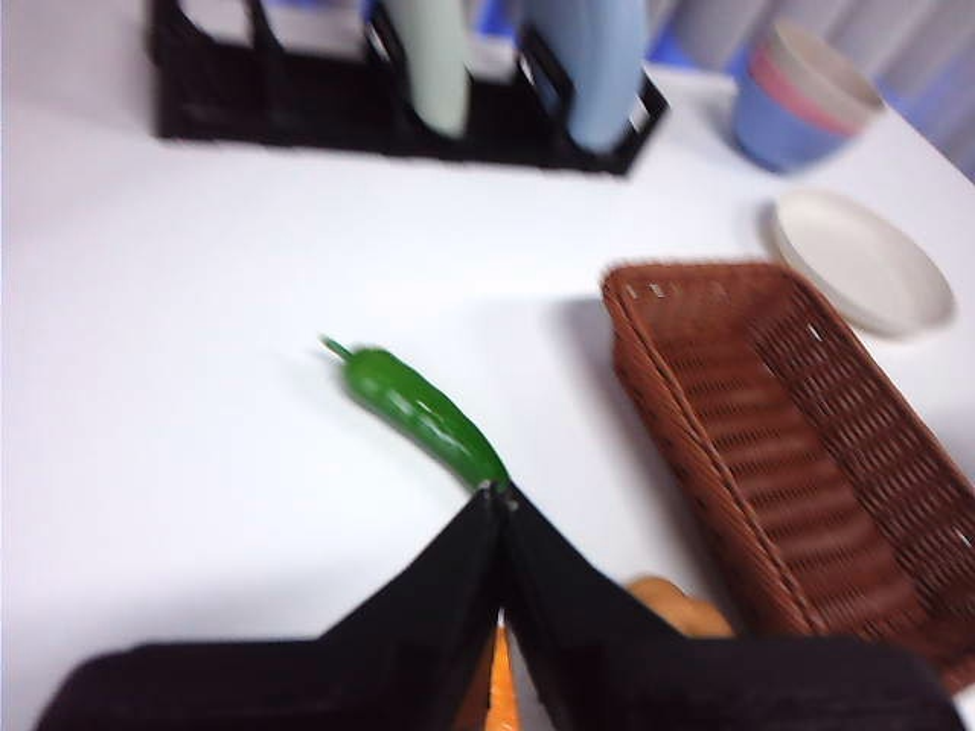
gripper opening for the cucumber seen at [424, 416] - 3.1 cm
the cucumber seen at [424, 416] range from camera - 36.9 cm
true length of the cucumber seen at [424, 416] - 13.1 cm
